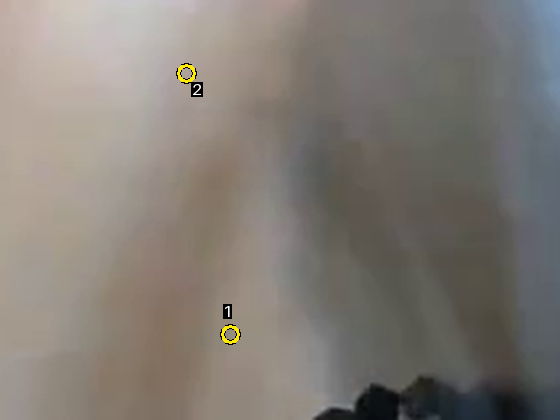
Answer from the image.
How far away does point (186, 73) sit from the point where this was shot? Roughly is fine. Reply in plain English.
I'd say 0.18 meters.
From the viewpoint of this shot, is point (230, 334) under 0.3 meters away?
yes
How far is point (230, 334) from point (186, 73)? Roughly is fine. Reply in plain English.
Close to 0.05 meters.
